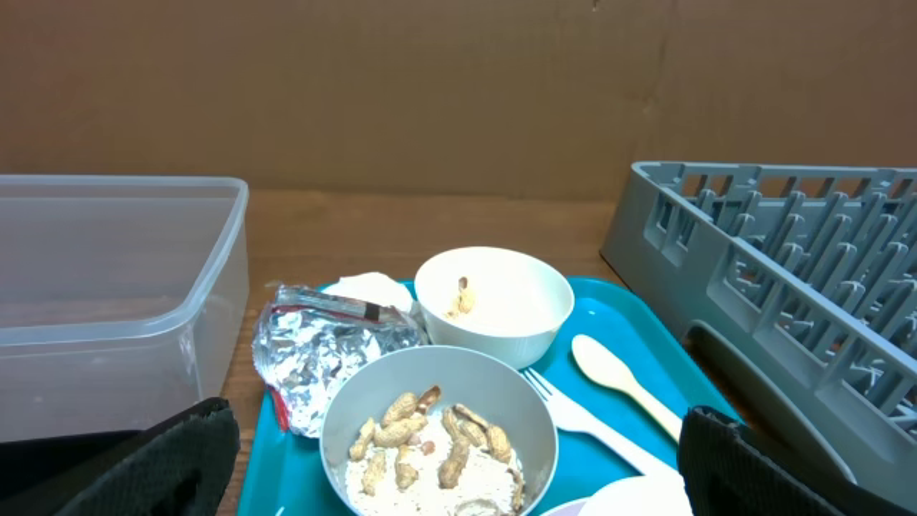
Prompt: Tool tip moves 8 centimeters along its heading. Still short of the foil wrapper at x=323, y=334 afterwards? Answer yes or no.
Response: yes

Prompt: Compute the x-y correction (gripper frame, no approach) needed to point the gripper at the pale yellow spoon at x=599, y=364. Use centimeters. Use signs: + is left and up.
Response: [-10, -15]

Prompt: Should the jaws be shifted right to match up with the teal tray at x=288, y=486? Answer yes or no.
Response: no

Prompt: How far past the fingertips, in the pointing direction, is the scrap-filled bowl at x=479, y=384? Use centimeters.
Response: 15

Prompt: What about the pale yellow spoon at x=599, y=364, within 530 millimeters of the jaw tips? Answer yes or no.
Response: yes

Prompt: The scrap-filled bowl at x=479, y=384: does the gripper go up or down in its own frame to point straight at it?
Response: down

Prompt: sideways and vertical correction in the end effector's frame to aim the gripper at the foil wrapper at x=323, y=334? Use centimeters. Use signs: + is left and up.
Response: [8, -10]

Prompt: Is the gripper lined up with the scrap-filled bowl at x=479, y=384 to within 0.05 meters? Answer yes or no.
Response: no

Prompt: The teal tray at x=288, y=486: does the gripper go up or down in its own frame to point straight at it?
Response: down

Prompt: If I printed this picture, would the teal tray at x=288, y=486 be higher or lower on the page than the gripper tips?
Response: lower

